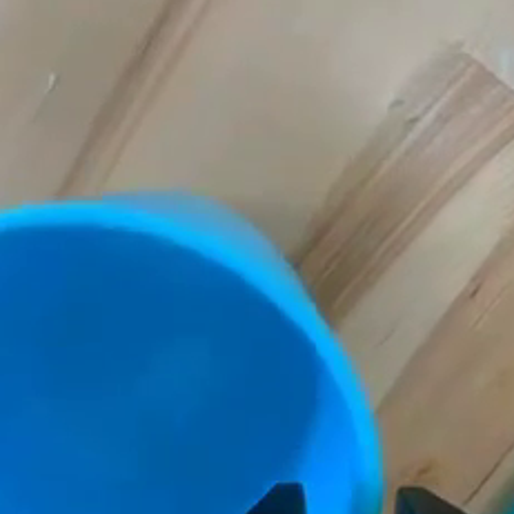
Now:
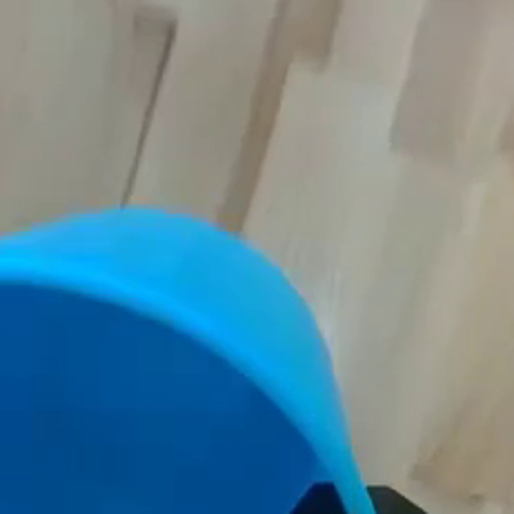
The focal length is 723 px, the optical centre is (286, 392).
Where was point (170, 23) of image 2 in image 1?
out of view
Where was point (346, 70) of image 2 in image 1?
out of view
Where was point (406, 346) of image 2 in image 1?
out of view
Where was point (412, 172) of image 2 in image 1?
out of view
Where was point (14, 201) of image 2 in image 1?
out of view
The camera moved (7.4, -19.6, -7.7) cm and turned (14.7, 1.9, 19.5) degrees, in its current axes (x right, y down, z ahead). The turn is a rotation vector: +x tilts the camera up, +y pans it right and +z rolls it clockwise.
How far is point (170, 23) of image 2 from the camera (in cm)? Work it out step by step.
Same point in image 1: out of view, so can't triangulate
Estimated depth: about 27.4 cm
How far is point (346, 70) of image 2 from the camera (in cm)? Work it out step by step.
Same point in image 1: out of view, so can't triangulate
Estimated depth: about 28.4 cm
